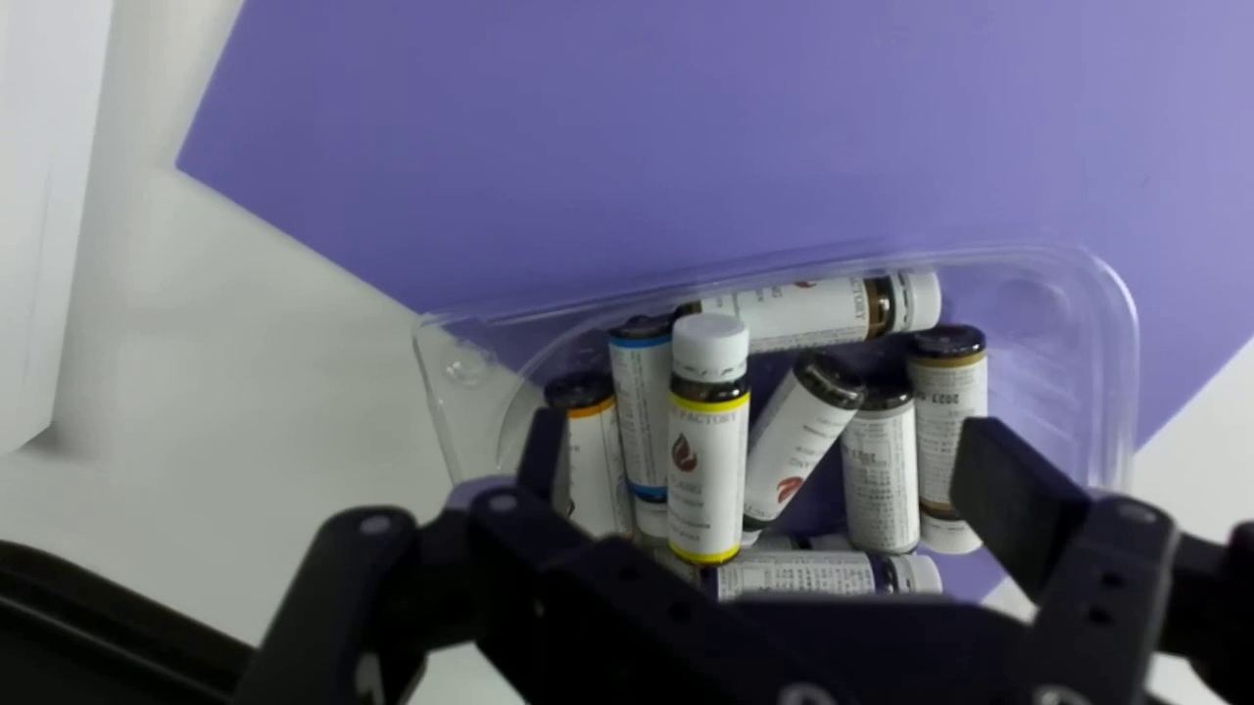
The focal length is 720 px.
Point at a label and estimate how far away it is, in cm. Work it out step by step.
Pixel: (707, 424)
Edges: (668, 477), (743, 479)
Apparent size = √((743 - 668)² + (479 - 477)²) = 75 px
Physical size ≈ 2.2 cm
Distance from the camera = focal length · physical size / apparent size = 720 · 2.2 / 75 = 21.1 cm
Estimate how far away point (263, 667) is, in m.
0.081
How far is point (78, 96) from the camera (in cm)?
20.9
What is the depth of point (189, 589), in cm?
28.2
